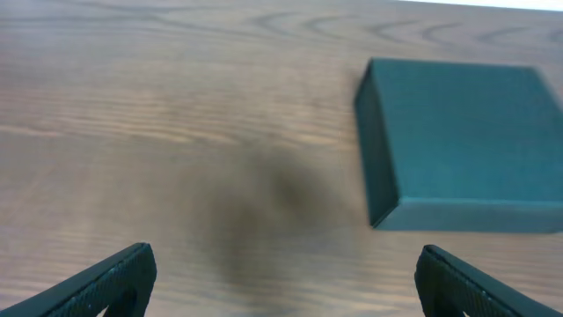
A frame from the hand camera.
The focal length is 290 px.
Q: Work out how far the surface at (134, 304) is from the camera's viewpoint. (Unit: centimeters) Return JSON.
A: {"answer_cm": 8.4}
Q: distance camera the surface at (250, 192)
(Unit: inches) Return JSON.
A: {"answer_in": 12.8}
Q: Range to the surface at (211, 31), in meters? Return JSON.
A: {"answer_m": 0.464}
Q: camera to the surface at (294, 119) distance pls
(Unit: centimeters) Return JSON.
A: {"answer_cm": 38.0}
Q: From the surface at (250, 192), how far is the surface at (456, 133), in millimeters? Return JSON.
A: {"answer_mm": 220}
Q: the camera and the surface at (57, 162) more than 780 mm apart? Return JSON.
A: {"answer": false}
